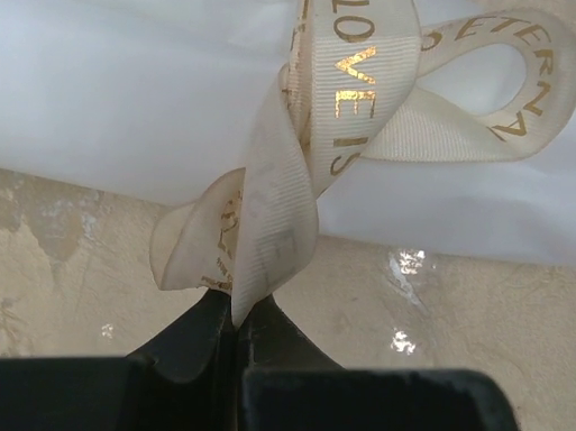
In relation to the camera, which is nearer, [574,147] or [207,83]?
[207,83]

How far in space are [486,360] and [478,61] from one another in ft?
0.41

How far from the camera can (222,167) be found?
12.6 centimetres

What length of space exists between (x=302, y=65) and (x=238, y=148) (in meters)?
0.03

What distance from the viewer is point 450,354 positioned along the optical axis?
7.43 inches

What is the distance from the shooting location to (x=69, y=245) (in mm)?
186

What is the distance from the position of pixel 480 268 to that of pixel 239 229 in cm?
12.2

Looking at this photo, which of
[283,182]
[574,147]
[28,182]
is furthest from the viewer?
[28,182]

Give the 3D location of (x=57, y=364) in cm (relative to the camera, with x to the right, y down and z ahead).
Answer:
(-1.8, 1.2, 3.3)

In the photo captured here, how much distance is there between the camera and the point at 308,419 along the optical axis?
31 mm

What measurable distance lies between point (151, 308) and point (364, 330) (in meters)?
0.09

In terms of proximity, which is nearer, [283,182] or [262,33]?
[283,182]

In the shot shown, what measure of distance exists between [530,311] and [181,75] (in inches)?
6.47

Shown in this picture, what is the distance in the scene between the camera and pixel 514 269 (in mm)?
181

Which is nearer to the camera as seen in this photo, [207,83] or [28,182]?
[207,83]

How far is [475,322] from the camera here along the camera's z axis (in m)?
0.19

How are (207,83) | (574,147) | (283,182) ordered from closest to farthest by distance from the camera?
(283,182) → (207,83) → (574,147)

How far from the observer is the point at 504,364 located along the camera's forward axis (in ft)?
0.62

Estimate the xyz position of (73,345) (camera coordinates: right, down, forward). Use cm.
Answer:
(-9.7, 5.9, 19.5)

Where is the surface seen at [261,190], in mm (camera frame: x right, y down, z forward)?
(-6, -6, 98)

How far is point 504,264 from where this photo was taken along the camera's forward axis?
18.1cm

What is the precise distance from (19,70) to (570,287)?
0.692ft

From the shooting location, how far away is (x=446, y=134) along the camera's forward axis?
0.415ft
